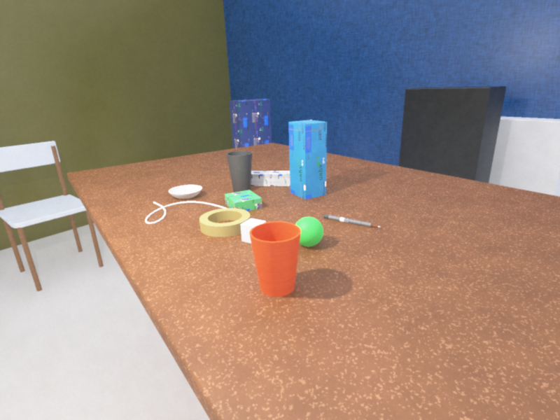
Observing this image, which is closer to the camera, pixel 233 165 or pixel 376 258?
pixel 376 258

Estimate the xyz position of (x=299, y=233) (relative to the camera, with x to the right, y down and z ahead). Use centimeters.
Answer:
(2.8, 3.3, 48.2)

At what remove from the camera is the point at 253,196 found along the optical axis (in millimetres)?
868

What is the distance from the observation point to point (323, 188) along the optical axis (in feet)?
3.084

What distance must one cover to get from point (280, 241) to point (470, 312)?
27.0 centimetres

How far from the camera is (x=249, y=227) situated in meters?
0.664

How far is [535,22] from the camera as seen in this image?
2.139 m

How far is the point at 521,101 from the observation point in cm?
229.6

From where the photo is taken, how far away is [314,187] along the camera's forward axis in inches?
36.35

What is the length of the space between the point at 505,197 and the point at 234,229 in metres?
0.704

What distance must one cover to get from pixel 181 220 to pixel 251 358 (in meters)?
0.482

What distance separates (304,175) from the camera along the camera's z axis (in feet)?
2.948

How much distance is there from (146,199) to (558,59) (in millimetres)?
2577

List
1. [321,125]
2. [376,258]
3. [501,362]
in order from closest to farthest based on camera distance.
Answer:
1. [501,362]
2. [376,258]
3. [321,125]

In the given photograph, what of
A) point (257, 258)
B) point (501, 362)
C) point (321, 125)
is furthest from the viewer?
point (321, 125)

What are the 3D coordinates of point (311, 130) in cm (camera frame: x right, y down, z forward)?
(8.1, -20.3, 86.7)

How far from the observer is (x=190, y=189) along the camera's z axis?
1.012m

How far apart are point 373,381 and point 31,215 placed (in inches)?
93.55

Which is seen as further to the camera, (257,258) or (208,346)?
(257,258)

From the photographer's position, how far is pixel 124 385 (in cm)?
142.5

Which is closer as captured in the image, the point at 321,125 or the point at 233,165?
the point at 321,125

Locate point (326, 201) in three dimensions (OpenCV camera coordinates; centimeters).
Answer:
(12.3, -2.1, 89.6)

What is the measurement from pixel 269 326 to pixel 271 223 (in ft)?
0.510
